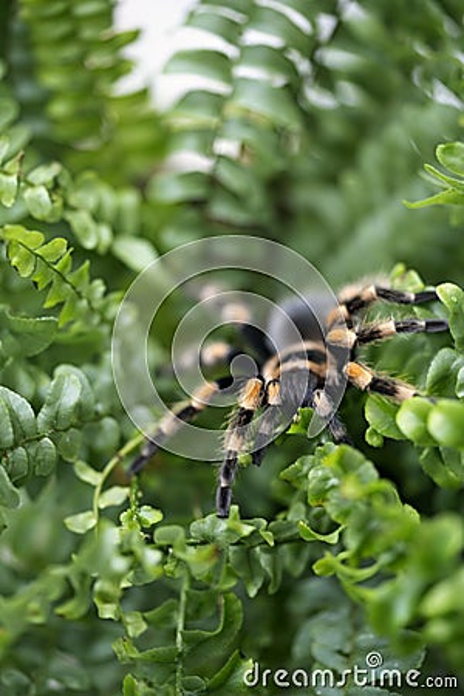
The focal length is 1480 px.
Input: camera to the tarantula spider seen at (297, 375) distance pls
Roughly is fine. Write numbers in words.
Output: five hundred twenty-one millimetres
